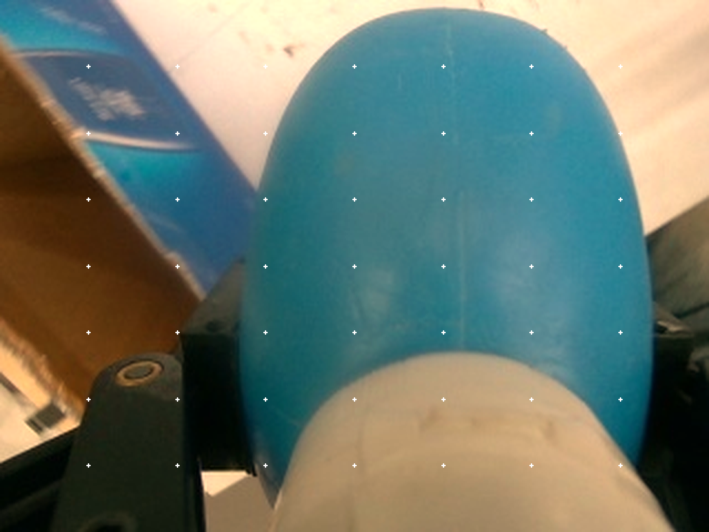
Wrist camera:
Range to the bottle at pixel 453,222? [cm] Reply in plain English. It's about 6.7 centimeters away.
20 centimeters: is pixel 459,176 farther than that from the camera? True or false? False
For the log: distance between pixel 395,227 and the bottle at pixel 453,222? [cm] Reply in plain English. The distance is about 0.8 centimeters.
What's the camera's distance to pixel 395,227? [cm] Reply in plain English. Looks like 6.8 centimeters.
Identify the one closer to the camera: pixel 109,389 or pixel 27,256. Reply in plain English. Pixel 109,389 is closer to the camera.
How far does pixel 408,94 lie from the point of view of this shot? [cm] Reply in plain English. Somewhere near 7.3 centimeters.
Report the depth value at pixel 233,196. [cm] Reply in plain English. Somewhere near 31.3 centimeters.
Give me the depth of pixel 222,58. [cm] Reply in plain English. Close to 33.5 centimeters.
